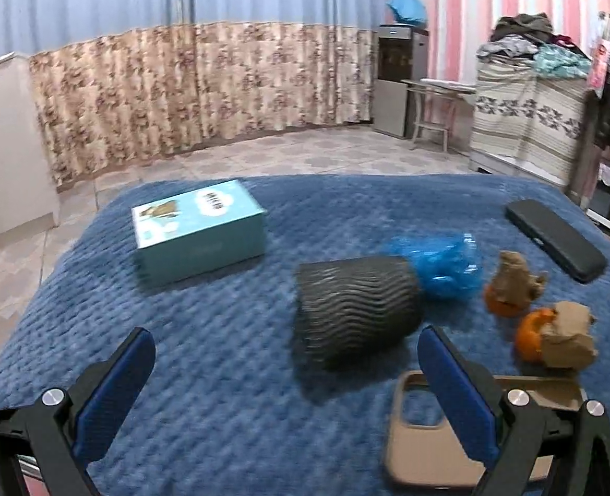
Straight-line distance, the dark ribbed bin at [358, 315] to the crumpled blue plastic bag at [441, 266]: 3.4 inches.
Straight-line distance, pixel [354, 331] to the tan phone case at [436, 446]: 3.4 inches.
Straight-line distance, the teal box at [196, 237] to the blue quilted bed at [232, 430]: 5.9 inches.
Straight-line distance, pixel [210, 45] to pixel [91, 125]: 39.0 inches.
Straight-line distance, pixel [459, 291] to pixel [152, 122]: 87.0 inches.
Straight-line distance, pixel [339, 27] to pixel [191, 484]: 116.9 inches.
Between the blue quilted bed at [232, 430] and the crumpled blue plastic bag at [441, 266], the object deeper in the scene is the crumpled blue plastic bag.
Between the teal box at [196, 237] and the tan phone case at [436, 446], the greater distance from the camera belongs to the teal box.
